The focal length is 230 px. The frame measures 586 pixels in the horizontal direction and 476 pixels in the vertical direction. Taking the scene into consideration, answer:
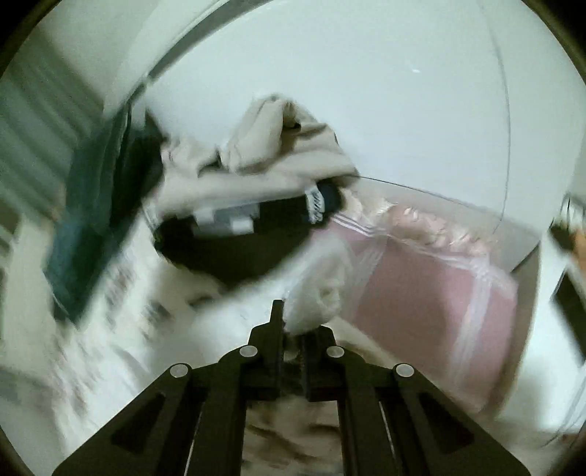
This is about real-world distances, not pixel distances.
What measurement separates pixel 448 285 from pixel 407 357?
0.079 metres

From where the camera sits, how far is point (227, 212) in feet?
0.968

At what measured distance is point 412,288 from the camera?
193 millimetres

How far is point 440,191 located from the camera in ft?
0.808

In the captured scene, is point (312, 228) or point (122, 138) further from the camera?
point (122, 138)

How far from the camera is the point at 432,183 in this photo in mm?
250

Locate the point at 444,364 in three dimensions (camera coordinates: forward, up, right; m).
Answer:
(0.146, -0.102, 0.135)

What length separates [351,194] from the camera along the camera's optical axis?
0.277m

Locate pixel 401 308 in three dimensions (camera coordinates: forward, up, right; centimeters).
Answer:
(18.8, -5.6, 10.3)

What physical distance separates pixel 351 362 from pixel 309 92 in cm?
30.7

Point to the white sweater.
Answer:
(319, 297)

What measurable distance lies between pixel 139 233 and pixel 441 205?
549mm

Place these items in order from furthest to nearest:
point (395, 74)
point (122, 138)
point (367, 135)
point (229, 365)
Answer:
point (122, 138), point (367, 135), point (395, 74), point (229, 365)

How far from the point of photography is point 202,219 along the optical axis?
0.988ft

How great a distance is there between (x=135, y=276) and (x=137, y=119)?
1.809 feet

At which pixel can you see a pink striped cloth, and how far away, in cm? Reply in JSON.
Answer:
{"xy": [432, 293], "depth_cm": 18.1}

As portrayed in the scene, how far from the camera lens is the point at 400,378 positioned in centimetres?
6.1

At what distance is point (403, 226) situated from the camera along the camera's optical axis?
22.2cm

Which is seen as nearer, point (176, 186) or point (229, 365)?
point (229, 365)
